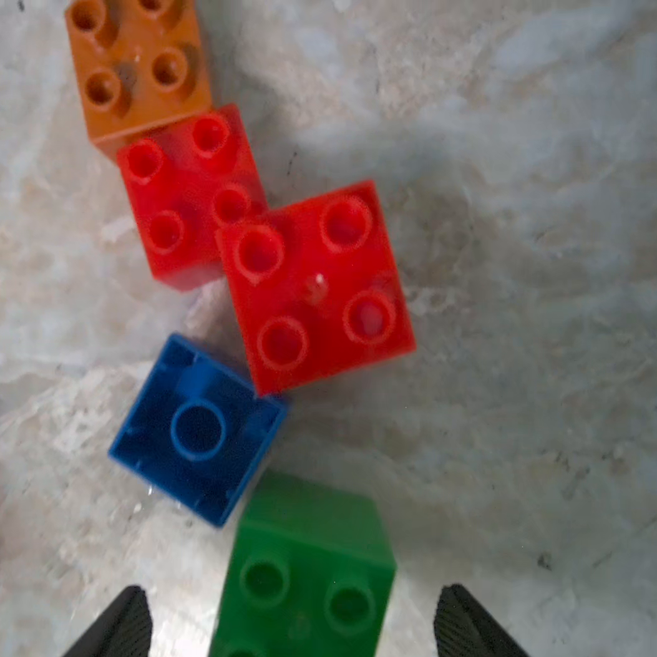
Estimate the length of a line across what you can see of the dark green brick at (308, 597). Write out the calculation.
Real size ≈ 3.0 cm
Edge pixels: (226, 577), (384, 616)
Apparent size = √((384 − 226)² + (616 − 577)²) = 163 px
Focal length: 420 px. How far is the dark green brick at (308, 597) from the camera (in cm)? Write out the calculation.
Depth = focal length × real size ÷ apparent size = 420 × 3.0 ÷ 163 = 7.7 cm
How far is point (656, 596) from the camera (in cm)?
11.3
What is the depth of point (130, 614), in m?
0.09
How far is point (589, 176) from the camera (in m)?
0.11
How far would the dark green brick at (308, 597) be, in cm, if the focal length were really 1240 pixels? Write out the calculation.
Depth = focal length × real size ÷ apparent size = 1240 × 3.0 ÷ 163 = 22.8 cm
